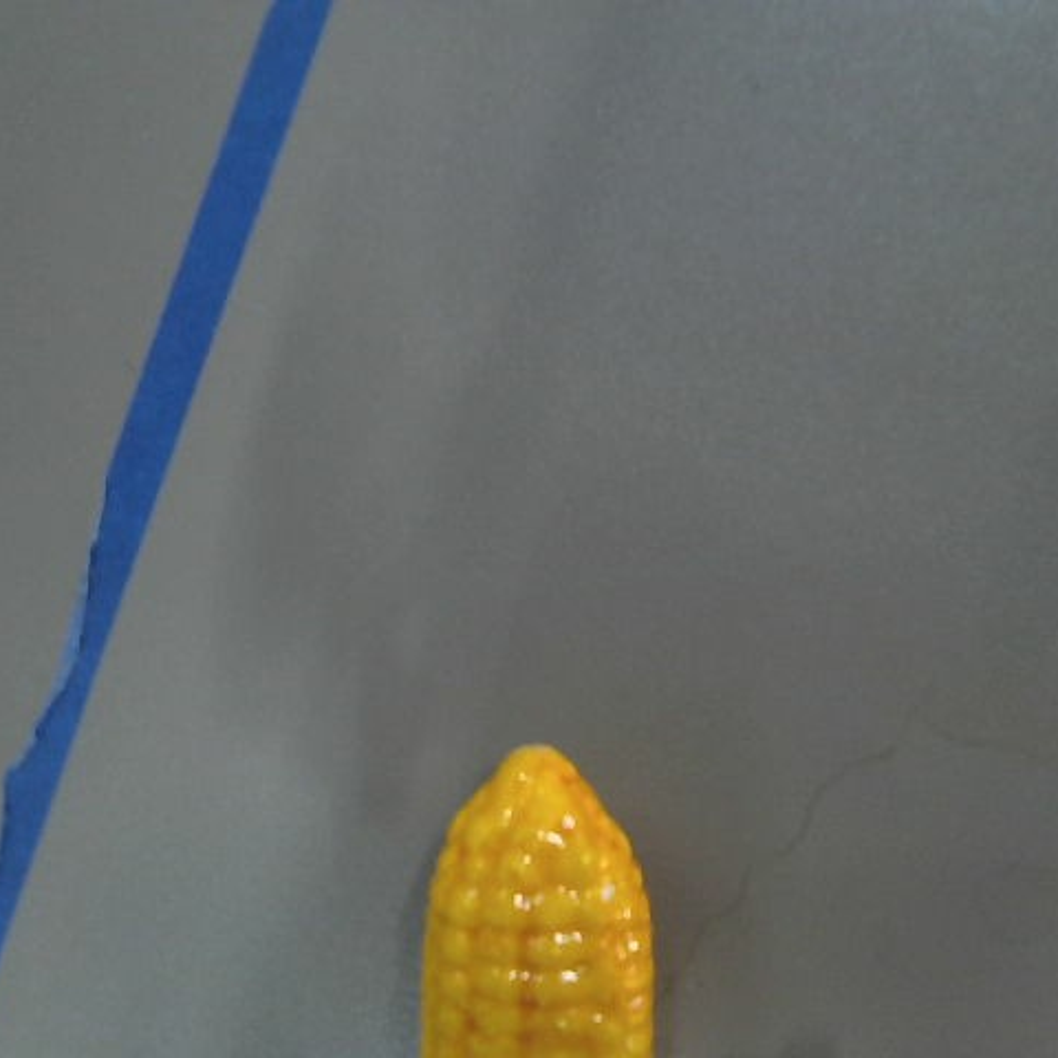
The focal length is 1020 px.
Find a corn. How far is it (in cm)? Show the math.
Pixel: (536, 959)
Edges: (430, 901), (646, 901)
Size in the image = 646 - 430 = 216 px
Actual size ~ 3.1 cm
Distance from the camera = focal length * actual size / size in the image = 1020 * 3.1 / 216 = 14.6 cm
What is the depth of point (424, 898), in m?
0.180
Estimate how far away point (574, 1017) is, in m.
0.137
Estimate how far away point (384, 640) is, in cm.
17.6
